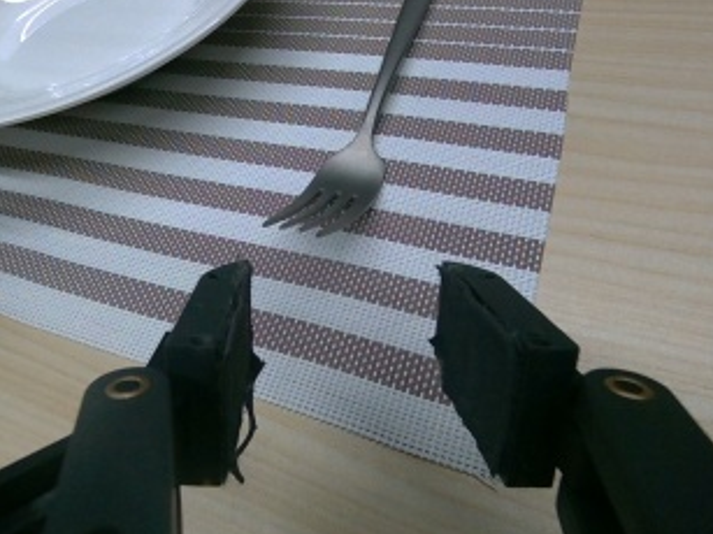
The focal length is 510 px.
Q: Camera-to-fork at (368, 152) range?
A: That's 18.0 cm.
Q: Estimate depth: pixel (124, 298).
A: It's 15.8 cm away.
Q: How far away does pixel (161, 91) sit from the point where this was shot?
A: I'd estimate 21.6 cm.
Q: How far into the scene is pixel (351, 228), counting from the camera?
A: About 16.6 cm from the camera.
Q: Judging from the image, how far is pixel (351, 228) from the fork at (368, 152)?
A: roughly 3.2 cm
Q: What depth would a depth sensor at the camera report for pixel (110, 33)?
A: Close to 23.4 cm.
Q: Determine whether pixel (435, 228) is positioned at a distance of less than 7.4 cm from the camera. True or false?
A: false
